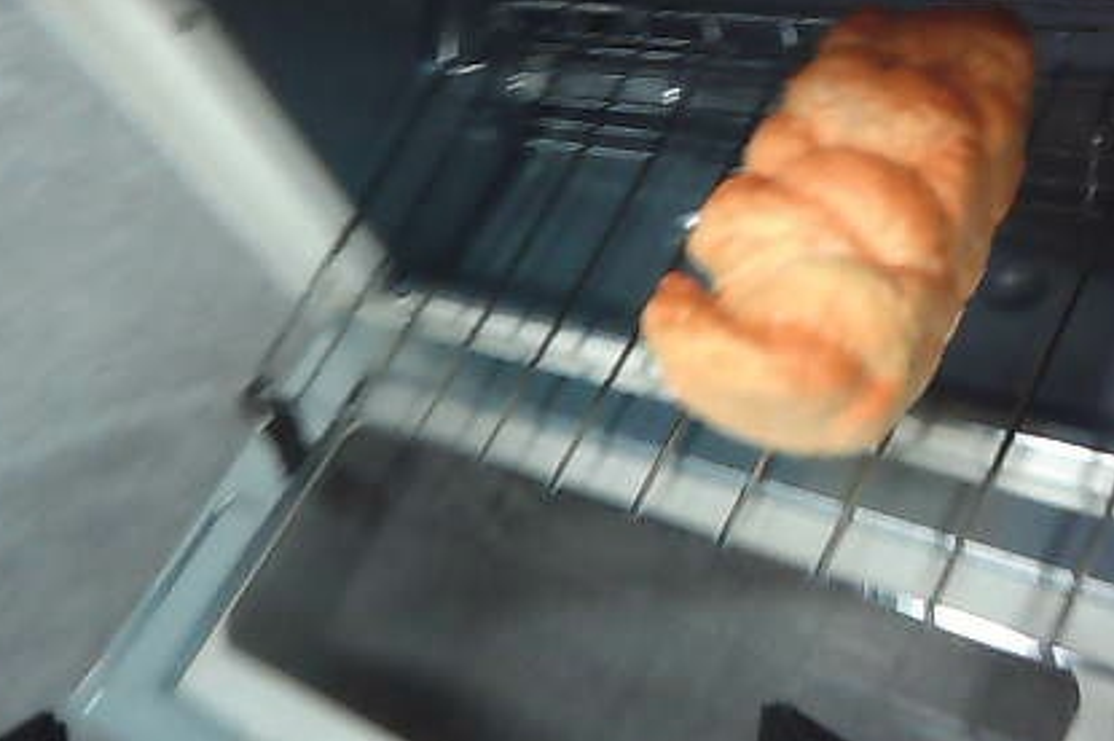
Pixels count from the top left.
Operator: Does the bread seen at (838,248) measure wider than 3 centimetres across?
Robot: yes
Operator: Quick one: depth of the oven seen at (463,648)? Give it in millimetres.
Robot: The depth is 377 millimetres.
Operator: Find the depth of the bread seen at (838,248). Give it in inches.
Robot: I'd say 9.5 inches.
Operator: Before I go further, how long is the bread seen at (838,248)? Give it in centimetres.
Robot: Looks like 10.2 centimetres.
